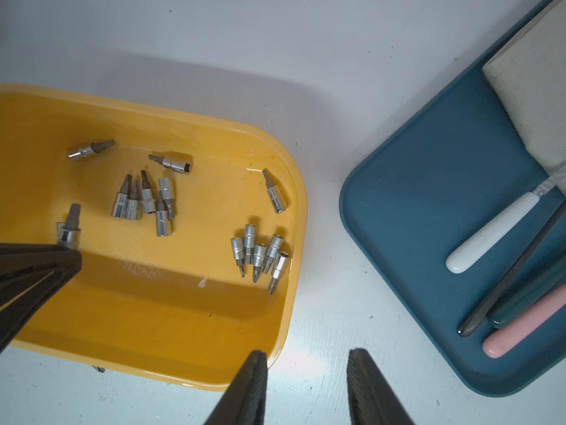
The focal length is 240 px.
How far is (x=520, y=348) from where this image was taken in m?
0.205

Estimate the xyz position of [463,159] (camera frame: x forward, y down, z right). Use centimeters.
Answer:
(20.5, -4.2, 15.6)

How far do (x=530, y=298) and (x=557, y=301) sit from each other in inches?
0.81

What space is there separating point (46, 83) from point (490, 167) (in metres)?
0.399

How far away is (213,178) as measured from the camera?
21.8 centimetres

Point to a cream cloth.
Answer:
[554, 74]

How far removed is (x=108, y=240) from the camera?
0.223 metres

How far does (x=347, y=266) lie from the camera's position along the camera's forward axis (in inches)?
8.53

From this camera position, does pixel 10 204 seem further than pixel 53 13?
No

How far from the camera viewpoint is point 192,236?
219 mm

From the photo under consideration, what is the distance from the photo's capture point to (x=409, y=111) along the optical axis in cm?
21.0

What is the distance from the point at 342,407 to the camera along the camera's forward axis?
0.721 feet

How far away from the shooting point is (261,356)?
8.4cm

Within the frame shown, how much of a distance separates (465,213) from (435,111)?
0.086m

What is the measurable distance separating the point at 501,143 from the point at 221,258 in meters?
0.260

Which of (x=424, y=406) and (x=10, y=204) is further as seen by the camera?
(x=424, y=406)

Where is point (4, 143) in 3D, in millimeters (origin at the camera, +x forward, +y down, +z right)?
(178, -48, -207)
